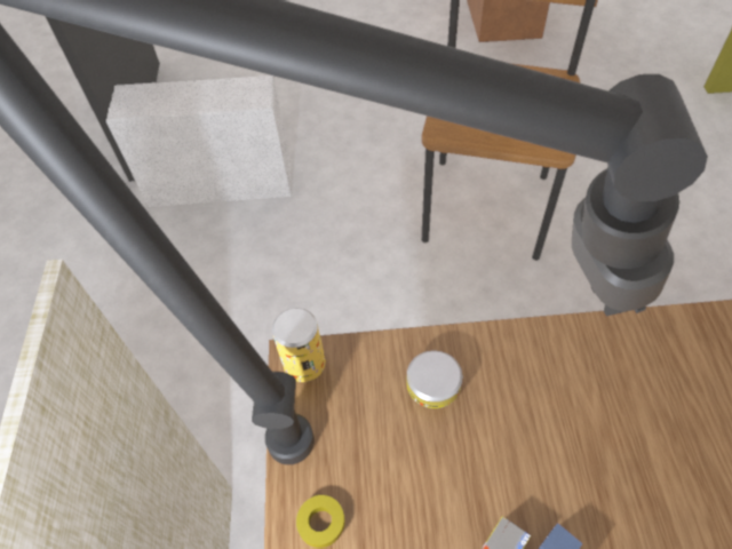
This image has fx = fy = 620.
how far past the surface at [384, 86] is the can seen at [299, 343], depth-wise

Approximately 54.5 centimetres

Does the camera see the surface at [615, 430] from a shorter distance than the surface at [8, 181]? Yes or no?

Yes

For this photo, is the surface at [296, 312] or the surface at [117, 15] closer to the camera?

The surface at [117, 15]

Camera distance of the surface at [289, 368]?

Approximately 95.2 centimetres

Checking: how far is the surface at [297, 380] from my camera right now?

Approximately 97.7 centimetres

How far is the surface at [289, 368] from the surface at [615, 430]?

Approximately 49.9 centimetres

